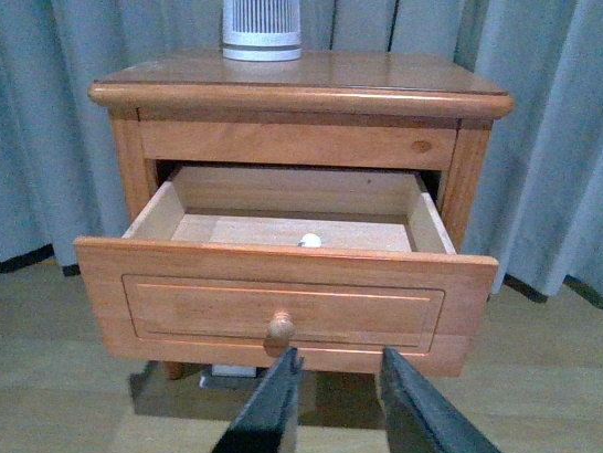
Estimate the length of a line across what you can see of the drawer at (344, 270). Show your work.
Real size: about 36.7 cm
Edges: (80, 261), (493, 276)
Size in the image = sqrt((493 - 80)^2 + (276 - 261)^2) = 413 px
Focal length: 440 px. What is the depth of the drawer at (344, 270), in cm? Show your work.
Distance from the camera = focal length * real size / size in the image = 440 * 36.7 / 413 = 39.1 cm
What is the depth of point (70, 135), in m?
0.888
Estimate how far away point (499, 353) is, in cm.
85.2
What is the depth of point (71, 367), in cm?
80.3
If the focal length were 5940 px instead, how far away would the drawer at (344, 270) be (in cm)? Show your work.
Distance from the camera = focal length * real size / size in the image = 5940 * 36.7 / 413 = 527.8 cm
